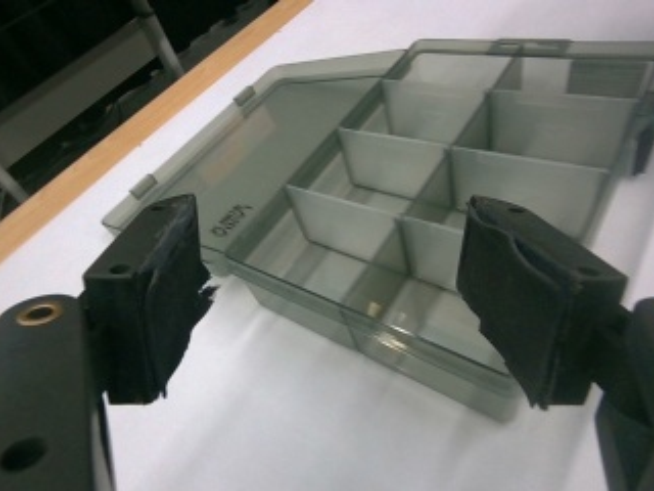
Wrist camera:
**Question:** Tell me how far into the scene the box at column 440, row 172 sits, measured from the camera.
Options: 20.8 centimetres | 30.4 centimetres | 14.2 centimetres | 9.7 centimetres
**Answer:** 20.8 centimetres

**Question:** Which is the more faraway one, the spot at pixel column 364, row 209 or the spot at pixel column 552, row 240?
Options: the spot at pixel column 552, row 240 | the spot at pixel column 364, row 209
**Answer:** the spot at pixel column 364, row 209

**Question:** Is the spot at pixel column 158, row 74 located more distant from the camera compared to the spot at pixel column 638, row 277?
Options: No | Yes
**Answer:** Yes

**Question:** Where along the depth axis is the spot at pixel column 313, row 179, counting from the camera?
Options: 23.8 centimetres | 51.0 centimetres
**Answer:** 23.8 centimetres

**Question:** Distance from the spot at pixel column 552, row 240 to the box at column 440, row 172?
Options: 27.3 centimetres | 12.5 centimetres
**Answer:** 12.5 centimetres

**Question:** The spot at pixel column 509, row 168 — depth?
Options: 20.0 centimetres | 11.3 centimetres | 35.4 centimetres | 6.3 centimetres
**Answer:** 20.0 centimetres

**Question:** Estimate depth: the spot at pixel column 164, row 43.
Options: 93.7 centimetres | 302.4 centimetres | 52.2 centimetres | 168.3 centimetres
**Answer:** 168.3 centimetres

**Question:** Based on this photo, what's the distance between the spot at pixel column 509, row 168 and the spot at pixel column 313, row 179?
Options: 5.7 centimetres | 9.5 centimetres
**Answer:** 9.5 centimetres

